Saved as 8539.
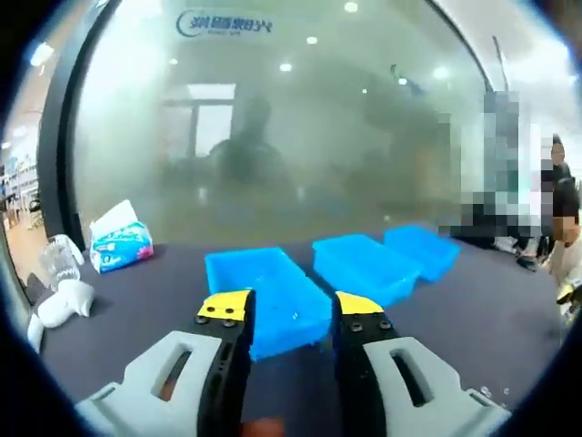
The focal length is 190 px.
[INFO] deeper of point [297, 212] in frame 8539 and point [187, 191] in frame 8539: point [297, 212] in frame 8539
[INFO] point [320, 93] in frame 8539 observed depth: 16 in
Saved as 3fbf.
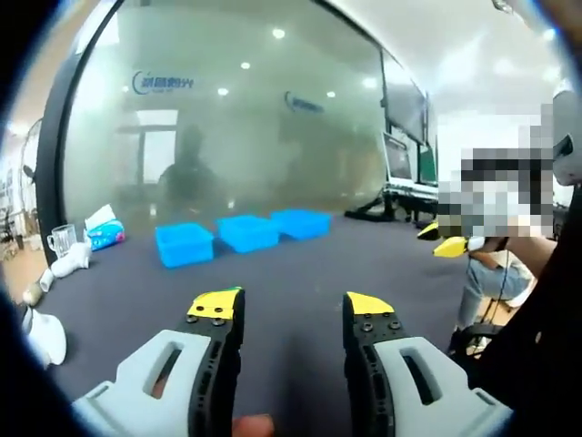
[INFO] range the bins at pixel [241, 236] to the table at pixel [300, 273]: 6 in
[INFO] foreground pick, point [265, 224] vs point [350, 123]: point [265, 224]
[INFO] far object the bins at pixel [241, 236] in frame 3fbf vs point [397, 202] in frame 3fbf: point [397, 202] in frame 3fbf
